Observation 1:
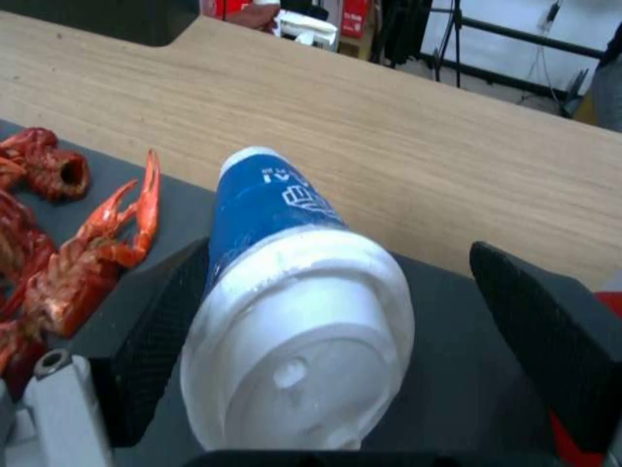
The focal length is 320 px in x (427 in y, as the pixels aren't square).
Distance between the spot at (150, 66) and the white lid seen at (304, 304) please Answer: 0.339 m.
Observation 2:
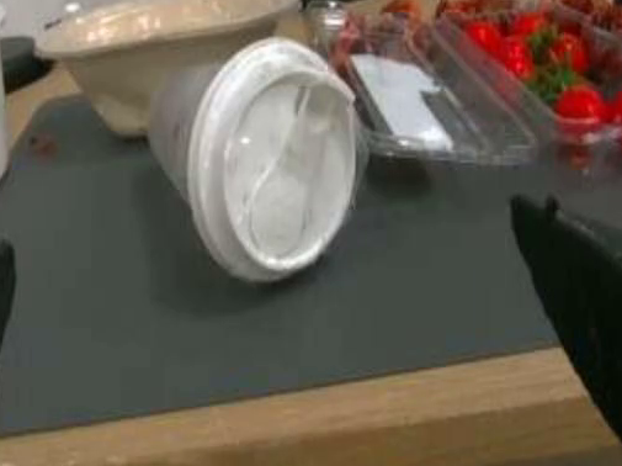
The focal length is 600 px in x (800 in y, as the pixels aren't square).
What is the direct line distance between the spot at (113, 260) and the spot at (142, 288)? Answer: 0.035 m.
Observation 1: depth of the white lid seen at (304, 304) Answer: 0.097 m.
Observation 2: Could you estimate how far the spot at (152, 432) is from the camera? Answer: 0.240 m.
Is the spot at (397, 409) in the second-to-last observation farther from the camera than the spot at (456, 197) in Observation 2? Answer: No.
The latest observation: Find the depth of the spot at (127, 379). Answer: 0.262 m.
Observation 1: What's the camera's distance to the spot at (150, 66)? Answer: 0.343 m.
